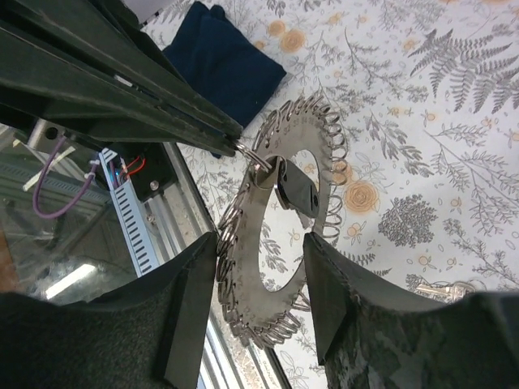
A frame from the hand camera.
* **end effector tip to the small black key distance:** 4.1 cm
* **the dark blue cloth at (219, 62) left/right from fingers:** 6.3 cm to the left
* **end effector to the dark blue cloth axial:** 36.5 cm
